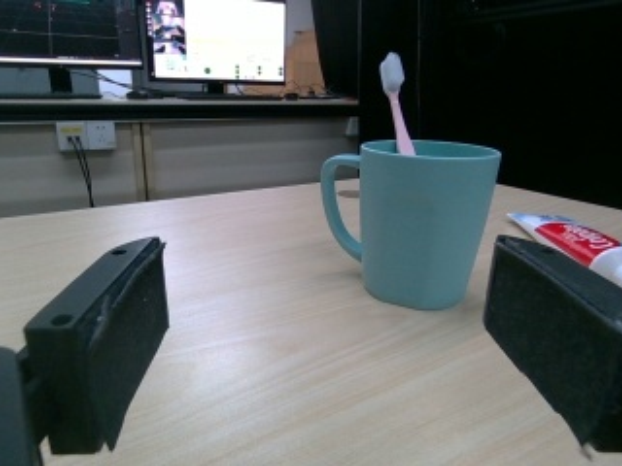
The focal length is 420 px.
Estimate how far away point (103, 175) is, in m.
1.395
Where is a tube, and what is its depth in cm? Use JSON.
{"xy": [613, 259], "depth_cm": 28.6}
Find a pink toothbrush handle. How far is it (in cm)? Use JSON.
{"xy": [401, 134], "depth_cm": 30.8}
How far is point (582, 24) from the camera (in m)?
1.105
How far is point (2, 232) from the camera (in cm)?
40.9
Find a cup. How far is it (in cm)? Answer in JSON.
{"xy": [426, 189], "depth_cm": 24.3}
